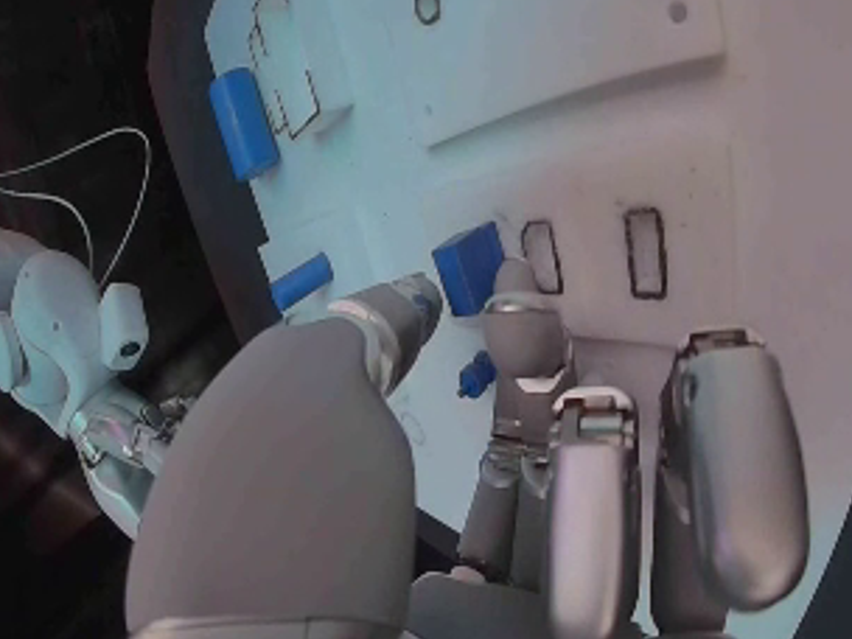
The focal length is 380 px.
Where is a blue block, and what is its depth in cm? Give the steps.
Position in the image: (236, 99)
Edge pixels: (227, 74), (260, 173)
Span in pixels = √((260 - 227)² + (173 - 74)²) = 104 px
Real span ≈ 6.2 cm
Depth = focal length × real span / span in pixels = 380 × 6.2 / 104 = 22.7 cm
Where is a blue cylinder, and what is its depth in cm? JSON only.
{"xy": [315, 273], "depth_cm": 22.8}
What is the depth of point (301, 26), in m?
0.151
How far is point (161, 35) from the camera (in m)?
0.357
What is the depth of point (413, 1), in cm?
12.0
